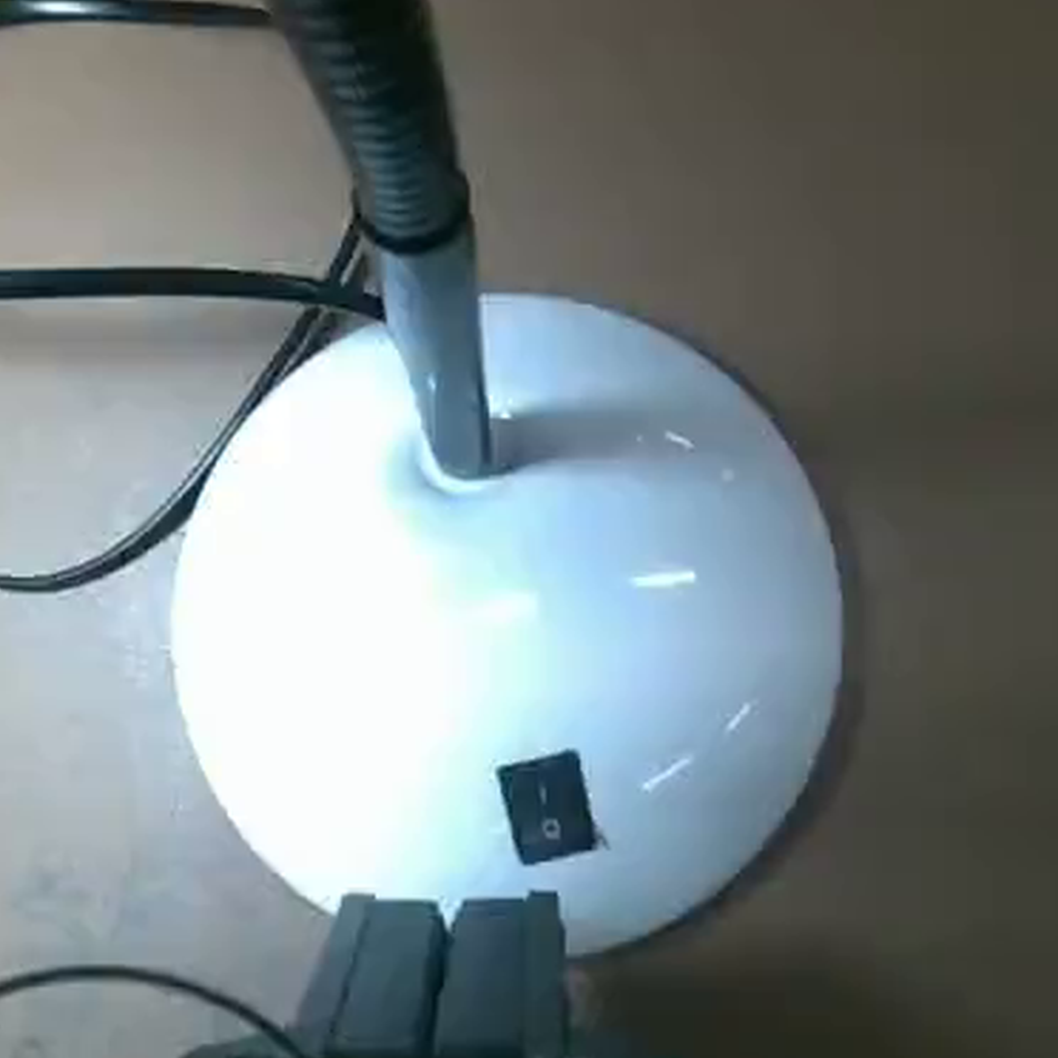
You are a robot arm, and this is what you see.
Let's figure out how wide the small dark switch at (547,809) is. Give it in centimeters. About 1.5cm across.
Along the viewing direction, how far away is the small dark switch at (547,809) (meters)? Around 0.211m.
